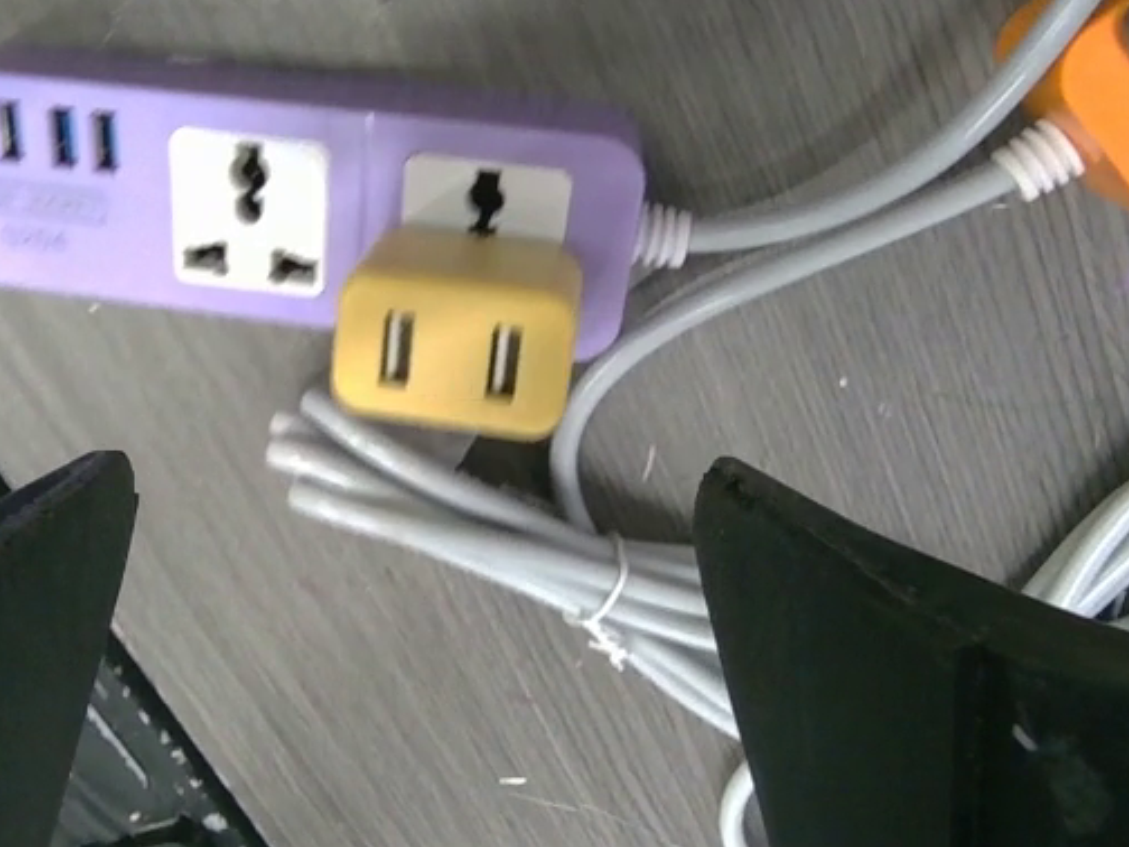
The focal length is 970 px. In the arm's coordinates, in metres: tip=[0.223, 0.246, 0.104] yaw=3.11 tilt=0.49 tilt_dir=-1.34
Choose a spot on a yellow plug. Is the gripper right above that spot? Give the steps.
Yellow plug: pixel (453, 339)
Going straight down, the gripper lands at: (420, 425)
Gap right in the image: about 0.006 m
Gap up in the image: about 0.015 m
Image right, in the arm's axes = (cos(yaw), sin(yaw)) = (cos(3.11), sin(3.11)) = (-1.000, 0.032)
Image up, in the arm's axes = (-sin(yaw), cos(yaw)) = (-0.032, -1.000)
Move = gap right * image right + gap up * image up = 0.006 * (-1.000, 0.032) + 0.015 * (-0.032, -1.000) = (-0.006, -0.015) m
Target = tip + move = (0.223, 0.246) + (-0.006, -0.015) = (0.217, 0.231) m
Distance to move = sqrt((-0.006)^2 + (-0.015)^2) = 0.016 m
Lined up (within 0.02 m)? 0.016 < 0.02, so yes
